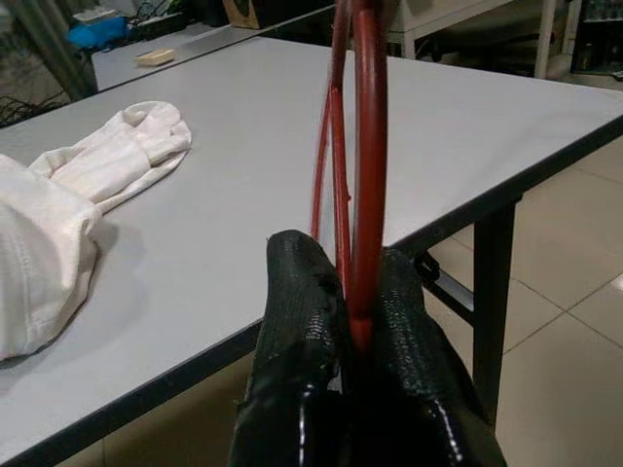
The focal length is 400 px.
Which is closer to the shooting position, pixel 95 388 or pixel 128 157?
pixel 95 388

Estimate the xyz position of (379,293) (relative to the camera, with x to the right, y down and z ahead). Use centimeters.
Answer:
(1.2, 1.1, 6.8)

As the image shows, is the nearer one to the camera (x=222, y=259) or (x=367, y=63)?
(x=367, y=63)

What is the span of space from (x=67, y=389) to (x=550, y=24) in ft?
4.669

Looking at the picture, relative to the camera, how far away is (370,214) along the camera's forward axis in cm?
6.1

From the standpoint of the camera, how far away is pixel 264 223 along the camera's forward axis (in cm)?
25.3

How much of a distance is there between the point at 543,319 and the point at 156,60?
1036mm

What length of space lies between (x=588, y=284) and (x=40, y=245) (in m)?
1.142

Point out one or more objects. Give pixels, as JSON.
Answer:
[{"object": "red wire hanger", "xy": [367, 147]}]

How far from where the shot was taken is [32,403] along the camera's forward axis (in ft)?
0.593

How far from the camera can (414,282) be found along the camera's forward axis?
0.073 meters

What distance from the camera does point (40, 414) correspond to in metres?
0.174

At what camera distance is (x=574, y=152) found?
0.812ft

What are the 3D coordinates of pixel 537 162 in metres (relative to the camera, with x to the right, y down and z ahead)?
(0.139, -0.040, 0.238)

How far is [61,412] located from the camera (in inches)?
6.79

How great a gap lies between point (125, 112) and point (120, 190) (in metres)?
0.136

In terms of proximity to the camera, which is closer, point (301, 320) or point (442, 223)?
point (301, 320)

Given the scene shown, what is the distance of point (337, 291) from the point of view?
6.7cm
